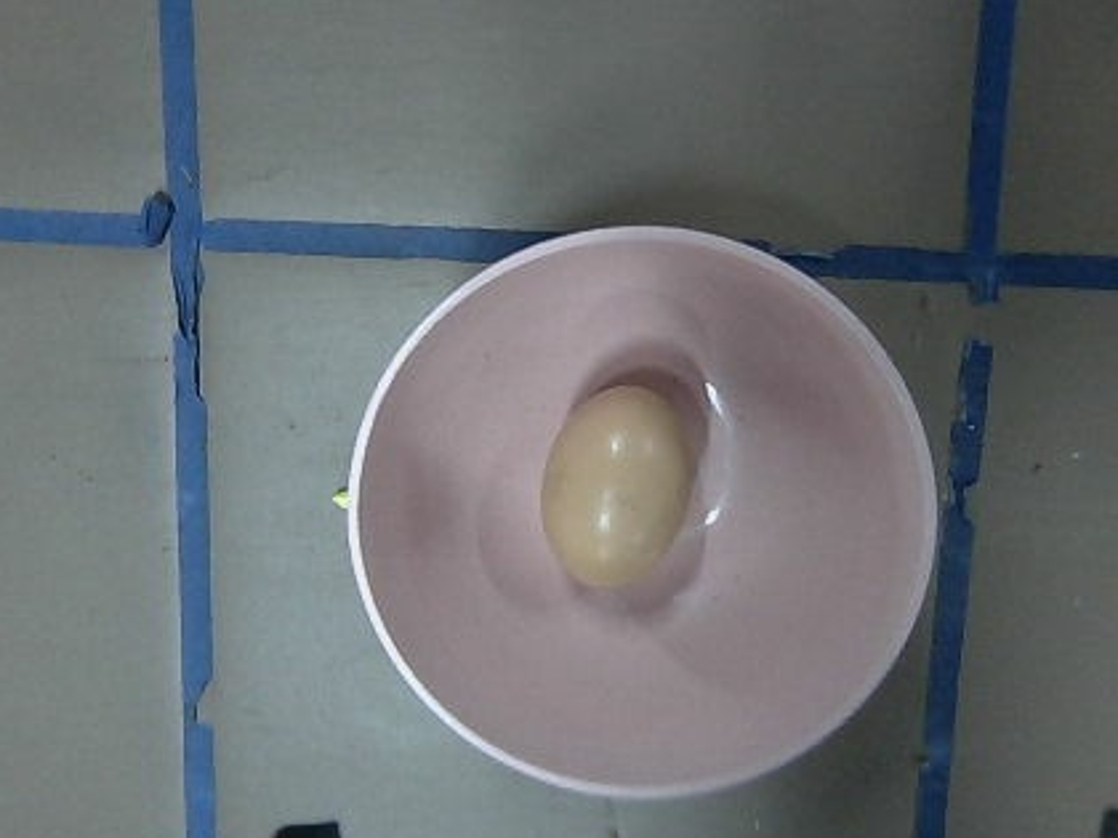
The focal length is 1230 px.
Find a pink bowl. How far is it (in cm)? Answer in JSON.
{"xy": [682, 682], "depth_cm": 34.8}
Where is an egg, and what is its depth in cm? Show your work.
Location: (618, 469)
Endpoints: (617, 387), (617, 586)
Span in pixels = 586 - 387 = 199 px
Physical span ~ 5.6 cm
Depth = focal length * physical span / span in pixels = 1230 * 5.6 / 199 = 34.6 cm
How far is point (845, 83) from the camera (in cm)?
35.5
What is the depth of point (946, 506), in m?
0.380
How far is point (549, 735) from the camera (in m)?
0.323
